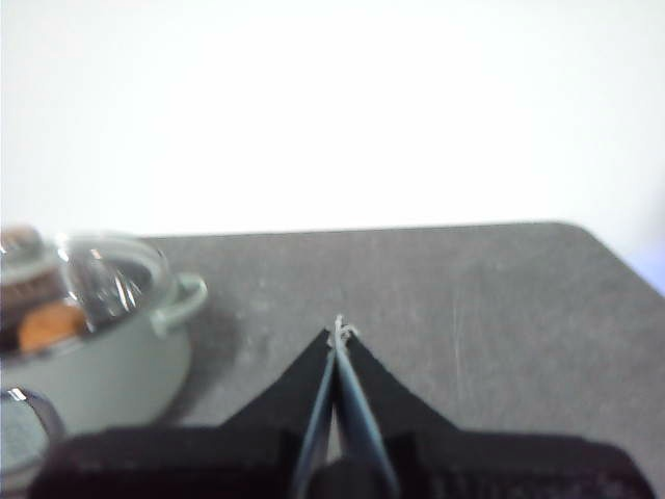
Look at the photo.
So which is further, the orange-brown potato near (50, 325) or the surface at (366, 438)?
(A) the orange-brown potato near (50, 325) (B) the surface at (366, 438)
(A)

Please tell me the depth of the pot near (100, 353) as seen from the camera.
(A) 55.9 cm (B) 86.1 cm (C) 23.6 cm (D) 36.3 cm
(D)

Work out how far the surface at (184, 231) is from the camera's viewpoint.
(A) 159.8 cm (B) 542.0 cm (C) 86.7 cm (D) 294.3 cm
(C)

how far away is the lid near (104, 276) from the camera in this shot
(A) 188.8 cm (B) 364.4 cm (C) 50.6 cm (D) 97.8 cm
(C)

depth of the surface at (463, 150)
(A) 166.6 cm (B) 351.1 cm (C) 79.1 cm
(C)

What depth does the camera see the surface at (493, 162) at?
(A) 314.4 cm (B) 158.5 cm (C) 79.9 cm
(C)

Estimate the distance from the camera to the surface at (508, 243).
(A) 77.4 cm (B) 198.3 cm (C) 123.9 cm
(A)

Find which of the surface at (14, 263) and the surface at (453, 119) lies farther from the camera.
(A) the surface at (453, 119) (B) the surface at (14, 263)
(A)

